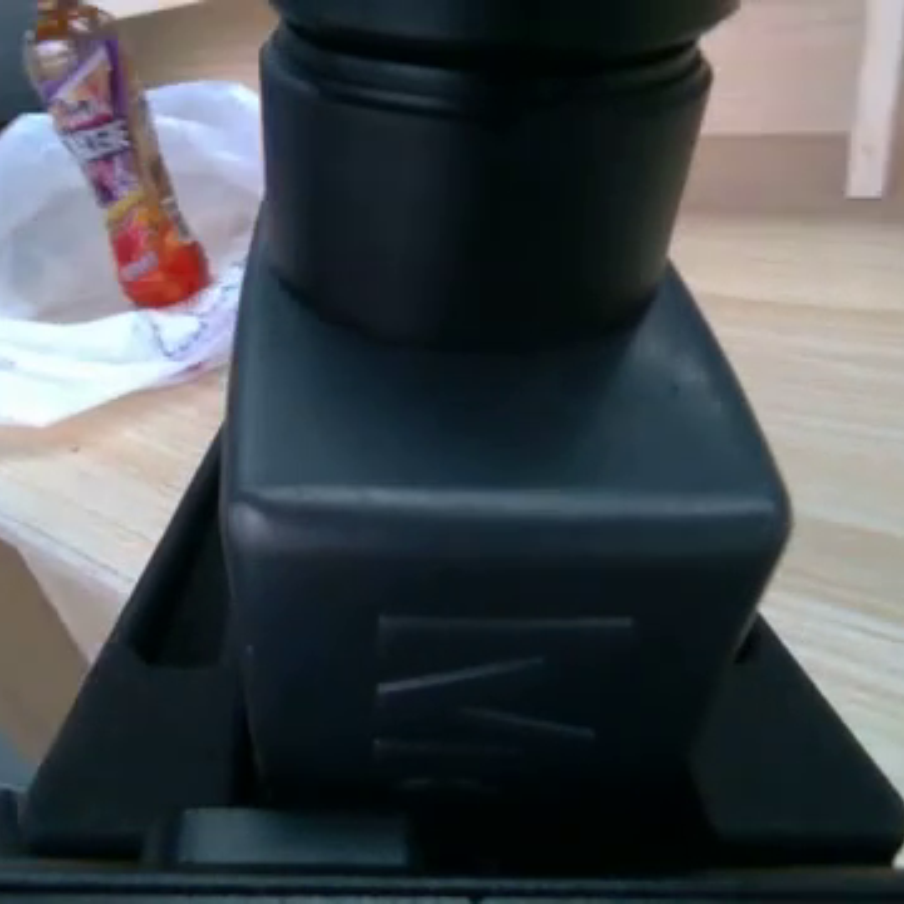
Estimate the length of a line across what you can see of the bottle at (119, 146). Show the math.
Real size ≈ 5.2 cm
Opposite edges: (78, 164), (152, 133)
Size in the image = √((152 - 78)² + (164 - 133)²) = 80 px
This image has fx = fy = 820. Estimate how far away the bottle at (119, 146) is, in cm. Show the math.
Distance from the camera = focal length · real size / size in the image = 820 · 5.2 / 80 = 53.3 cm
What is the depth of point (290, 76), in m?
0.058
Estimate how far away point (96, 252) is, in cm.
64.5
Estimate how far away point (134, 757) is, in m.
0.070
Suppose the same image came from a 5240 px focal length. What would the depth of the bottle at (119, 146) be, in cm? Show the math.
Distance from the camera = focal length · real size / size in the image = 5240 · 5.2 / 80 = 340.6 cm
